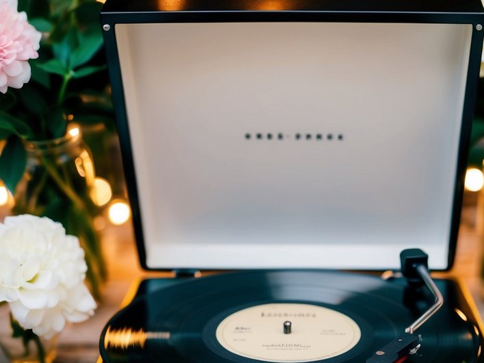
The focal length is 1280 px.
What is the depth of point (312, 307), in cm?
109.7
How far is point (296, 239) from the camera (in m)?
1.224
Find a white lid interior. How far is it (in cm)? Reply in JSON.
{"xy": [290, 173], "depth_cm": 118.8}
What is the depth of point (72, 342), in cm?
123.1
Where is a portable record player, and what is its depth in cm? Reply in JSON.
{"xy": [298, 279], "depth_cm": 114.4}
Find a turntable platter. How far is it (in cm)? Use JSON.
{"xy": [284, 346], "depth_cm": 103.3}
